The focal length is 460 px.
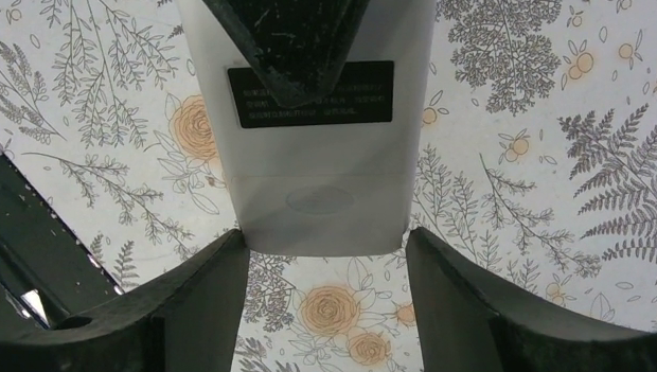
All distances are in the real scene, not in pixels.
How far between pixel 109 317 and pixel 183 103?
212mm

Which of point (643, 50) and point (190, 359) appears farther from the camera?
point (643, 50)

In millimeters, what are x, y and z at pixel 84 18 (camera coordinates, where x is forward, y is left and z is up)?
(257, 138, 95)

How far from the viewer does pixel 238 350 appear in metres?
0.32

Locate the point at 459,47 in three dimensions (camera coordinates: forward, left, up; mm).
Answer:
(263, -76, 80)

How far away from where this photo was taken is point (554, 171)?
286mm

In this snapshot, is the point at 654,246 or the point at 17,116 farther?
the point at 654,246

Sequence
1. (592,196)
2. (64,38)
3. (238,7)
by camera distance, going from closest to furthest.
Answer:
(238,7) < (64,38) < (592,196)

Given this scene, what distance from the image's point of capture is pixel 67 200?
0.949 feet

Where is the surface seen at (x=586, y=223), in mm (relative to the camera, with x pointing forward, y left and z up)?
(297, -169, -24)

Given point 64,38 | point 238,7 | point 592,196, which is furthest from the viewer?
point 592,196

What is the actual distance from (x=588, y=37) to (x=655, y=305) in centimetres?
19.4

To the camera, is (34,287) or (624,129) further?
(34,287)

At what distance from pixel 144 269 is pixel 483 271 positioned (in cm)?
25.7

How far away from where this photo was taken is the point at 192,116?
0.27 metres

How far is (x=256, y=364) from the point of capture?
328mm

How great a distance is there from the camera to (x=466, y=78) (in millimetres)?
269

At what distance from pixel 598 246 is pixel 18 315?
1.289ft

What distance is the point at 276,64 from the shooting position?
0.294ft

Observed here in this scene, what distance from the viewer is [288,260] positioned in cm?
30.3

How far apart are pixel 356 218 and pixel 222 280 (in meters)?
0.04

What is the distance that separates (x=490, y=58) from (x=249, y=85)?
0.671 feet

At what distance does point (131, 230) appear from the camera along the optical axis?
296 millimetres
